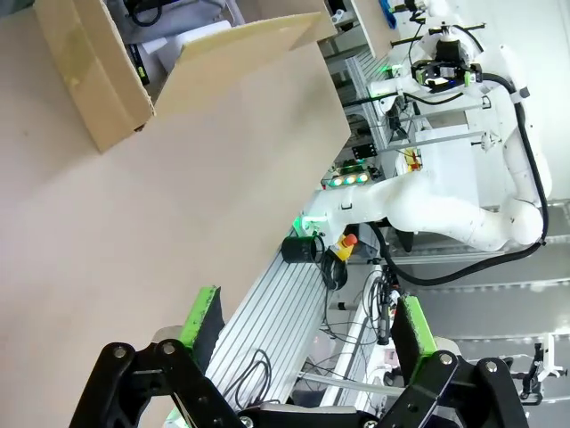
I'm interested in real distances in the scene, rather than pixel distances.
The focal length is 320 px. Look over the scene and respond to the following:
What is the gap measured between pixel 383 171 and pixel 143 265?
2.319 meters

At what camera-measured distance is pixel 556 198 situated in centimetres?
288.3

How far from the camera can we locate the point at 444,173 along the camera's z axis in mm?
1923

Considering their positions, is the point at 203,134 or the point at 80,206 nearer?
the point at 80,206

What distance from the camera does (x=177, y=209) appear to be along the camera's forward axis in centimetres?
48.1

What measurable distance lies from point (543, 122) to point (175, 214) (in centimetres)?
349.9

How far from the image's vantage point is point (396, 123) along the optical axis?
199.6 cm

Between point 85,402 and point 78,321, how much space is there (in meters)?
0.340

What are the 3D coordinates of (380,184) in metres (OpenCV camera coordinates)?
(0.274, -0.100, 0.894)

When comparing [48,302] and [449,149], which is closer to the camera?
[48,302]

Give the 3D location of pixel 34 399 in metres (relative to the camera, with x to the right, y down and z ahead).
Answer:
(-0.300, 0.216, 0.256)

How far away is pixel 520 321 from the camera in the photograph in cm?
218.5

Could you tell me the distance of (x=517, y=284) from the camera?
246.6cm

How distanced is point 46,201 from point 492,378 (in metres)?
0.429

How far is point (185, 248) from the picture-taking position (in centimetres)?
48.6

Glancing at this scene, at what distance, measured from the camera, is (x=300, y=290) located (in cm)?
98.9

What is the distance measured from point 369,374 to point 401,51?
2.325m

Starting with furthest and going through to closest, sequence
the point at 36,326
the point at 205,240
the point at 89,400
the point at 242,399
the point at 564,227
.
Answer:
1. the point at 564,227
2. the point at 242,399
3. the point at 205,240
4. the point at 36,326
5. the point at 89,400

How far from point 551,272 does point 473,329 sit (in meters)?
1.033

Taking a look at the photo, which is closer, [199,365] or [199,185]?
[199,365]

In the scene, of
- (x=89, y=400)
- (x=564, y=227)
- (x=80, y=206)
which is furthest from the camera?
(x=564, y=227)

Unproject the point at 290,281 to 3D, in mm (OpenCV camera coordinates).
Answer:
(17, 186, 955)

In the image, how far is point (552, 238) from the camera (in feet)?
8.405
